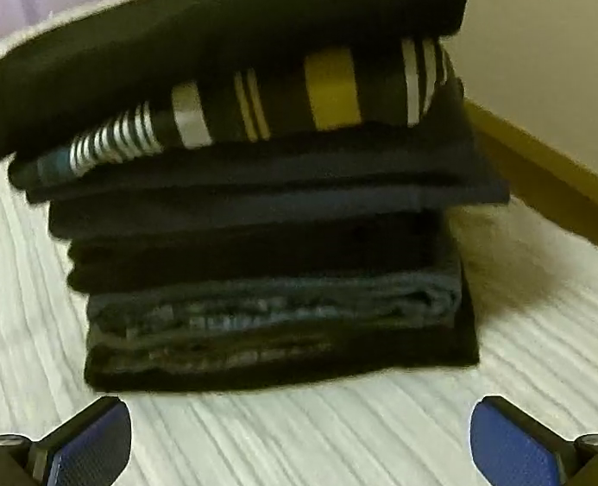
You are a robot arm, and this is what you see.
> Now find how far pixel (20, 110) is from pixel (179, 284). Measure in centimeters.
about 18.2 cm
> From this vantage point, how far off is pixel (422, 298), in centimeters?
about 50.4 cm
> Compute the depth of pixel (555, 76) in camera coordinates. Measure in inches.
about 64.6 in
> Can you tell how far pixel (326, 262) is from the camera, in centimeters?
about 49.1 cm
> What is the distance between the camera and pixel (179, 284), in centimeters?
about 49.1 cm
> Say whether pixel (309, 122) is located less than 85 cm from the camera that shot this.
yes
